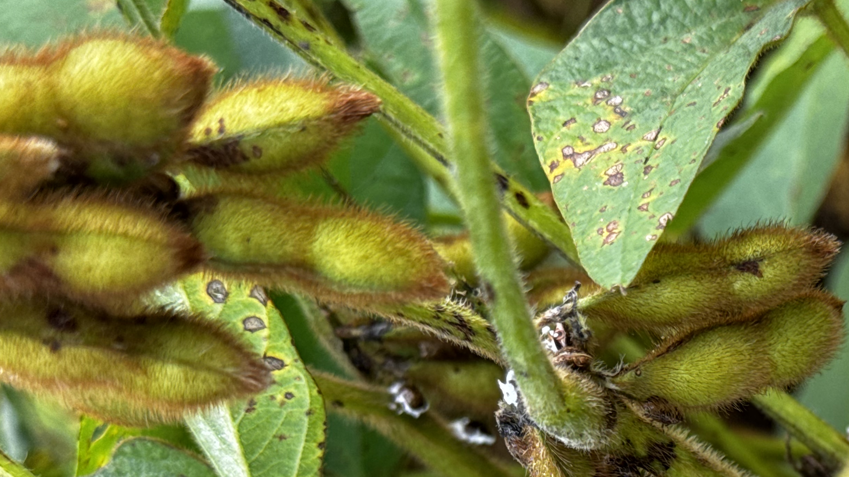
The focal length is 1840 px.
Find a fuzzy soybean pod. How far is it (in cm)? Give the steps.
Location: (318, 249)
Edge pixels: (190, 219), (449, 283)
Apparent size = sqrt((449 - 190)**2 + (283 - 219)**2) = 267 px
True size ~ 3.2 cm
Distance from the camera = focal length * true size / apparent size = 1840 * 3.2 / 267 = 22.1 cm
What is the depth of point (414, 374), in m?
0.283
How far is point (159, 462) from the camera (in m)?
0.279
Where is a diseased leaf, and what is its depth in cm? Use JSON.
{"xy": [645, 109], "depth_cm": 24.4}
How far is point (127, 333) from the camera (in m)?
0.218
